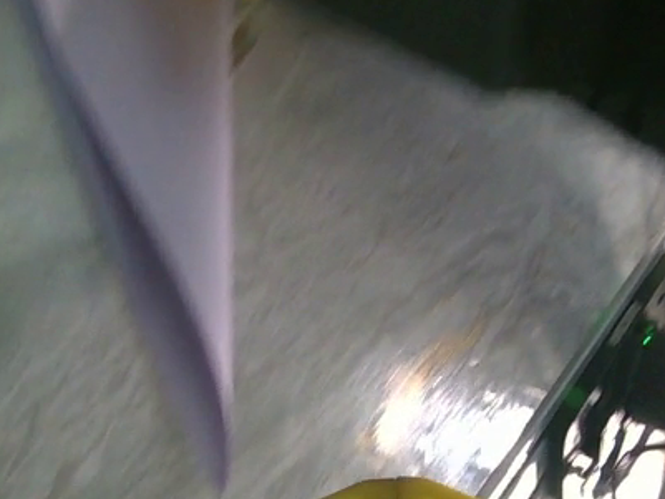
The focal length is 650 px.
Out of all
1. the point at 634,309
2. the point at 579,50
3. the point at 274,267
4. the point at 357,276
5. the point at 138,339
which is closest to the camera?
the point at 579,50

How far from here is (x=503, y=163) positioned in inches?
8.82

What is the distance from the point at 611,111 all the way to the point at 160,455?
10.6cm

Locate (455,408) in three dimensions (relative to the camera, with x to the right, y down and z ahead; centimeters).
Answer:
(4.5, 5.8, 23.3)

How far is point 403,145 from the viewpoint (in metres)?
0.177

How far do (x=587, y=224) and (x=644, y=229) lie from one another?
0.340ft

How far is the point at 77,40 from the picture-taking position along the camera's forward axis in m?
0.106

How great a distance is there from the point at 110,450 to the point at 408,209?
10.1cm

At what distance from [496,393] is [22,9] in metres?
0.216

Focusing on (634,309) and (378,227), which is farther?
(634,309)

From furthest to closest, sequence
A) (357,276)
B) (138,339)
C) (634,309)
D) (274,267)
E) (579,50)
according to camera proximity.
1. (634,309)
2. (357,276)
3. (274,267)
4. (138,339)
5. (579,50)

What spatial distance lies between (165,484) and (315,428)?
0.047 m

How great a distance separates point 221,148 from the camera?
13.1cm

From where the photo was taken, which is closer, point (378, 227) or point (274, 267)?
point (274, 267)

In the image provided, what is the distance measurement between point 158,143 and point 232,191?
0.065ft

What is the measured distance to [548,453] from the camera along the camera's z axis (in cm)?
32.3

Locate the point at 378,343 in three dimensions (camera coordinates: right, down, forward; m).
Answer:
(0.013, 0.027, 0.186)

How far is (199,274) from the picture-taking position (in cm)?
13.3

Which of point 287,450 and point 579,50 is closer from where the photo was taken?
point 579,50

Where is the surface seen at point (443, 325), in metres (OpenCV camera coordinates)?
(0.037, 0.025, 0.214)

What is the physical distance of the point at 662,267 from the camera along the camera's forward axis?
423mm

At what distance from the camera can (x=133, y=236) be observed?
12.0 centimetres

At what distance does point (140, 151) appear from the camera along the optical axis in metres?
0.118
